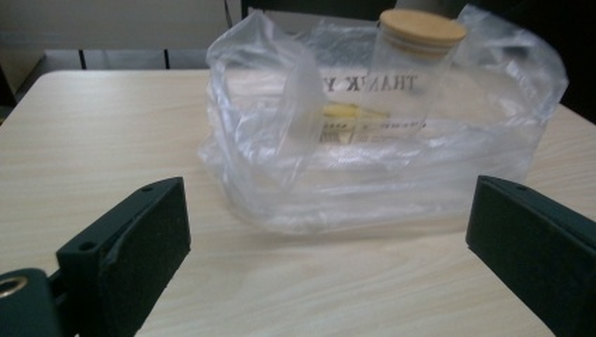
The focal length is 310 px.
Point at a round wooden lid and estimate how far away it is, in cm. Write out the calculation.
Pixel: (420, 27)
Edge pixels: (381, 21), (465, 35)
Apparent size = √((465 − 381)² + (35 − 21)²) = 85 px
Real size ≈ 6.4 cm
Distance from the camera = focal length × real size / apparent size = 310 × 6.4 / 85 = 23.3 cm
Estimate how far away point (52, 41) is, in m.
1.369
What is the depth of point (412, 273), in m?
0.251
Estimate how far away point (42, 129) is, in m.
0.324
